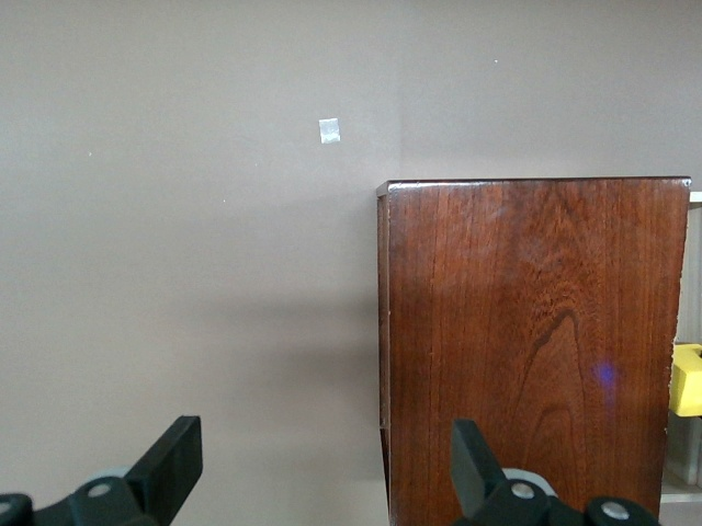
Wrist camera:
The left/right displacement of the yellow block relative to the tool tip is 13 in right.
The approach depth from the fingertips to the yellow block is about 10 in.
